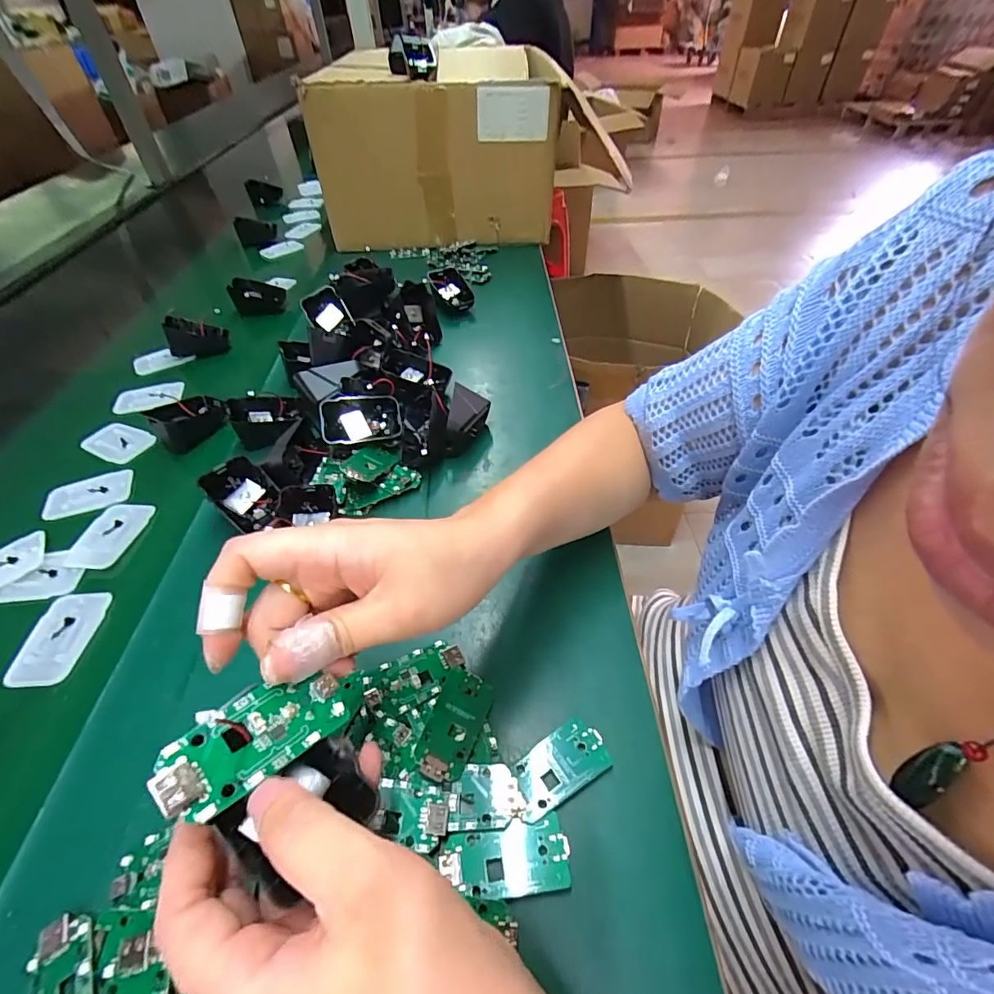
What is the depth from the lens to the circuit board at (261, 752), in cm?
17.7
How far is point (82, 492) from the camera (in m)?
0.428
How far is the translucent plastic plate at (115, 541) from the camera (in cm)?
39.6
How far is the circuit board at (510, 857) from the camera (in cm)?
23.6
